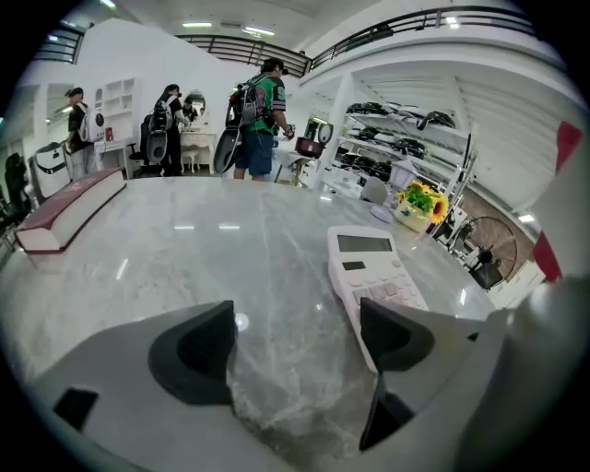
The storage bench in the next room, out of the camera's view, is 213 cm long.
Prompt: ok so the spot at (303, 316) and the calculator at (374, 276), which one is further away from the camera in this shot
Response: the calculator at (374, 276)

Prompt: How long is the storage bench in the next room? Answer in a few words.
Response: 213 cm

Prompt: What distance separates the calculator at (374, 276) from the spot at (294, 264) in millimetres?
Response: around 91 millimeters

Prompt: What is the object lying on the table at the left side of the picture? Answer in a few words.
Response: A thick, dark red book

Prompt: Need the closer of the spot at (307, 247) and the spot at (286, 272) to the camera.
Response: the spot at (286, 272)

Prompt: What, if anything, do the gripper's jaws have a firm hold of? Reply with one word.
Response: Nothing

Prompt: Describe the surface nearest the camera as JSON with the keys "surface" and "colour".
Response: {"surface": "marble-look tabletop", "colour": "grey"}

